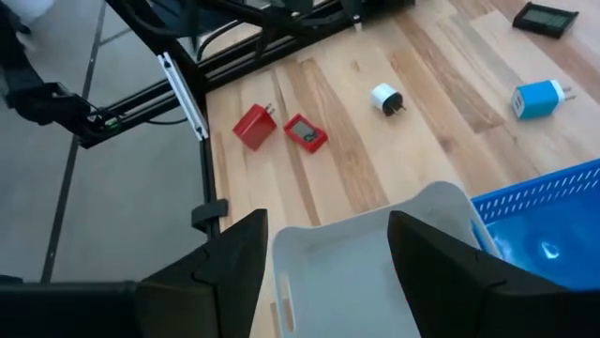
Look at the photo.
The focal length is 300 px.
Q1. Given the blue slatted plastic bin at (540, 214) and the red block at (253, 130), which one is farther from the end-effector's fingertips?
A1. red block

Q2. What horizontal direction, left or right, takes the blue slatted plastic bin at (540, 214) to the small red-framed digital clock in this picture?
A2. left

Q3. moving the gripper 60 centimetres forward: do the fingertips end up past the small red-framed digital clock? Answer yes or no.
A3. Yes.

Q4. As seen in the frame, should the small red-framed digital clock be carried up or down to reach the blue slatted plastic bin at (540, 214)?
A4. down

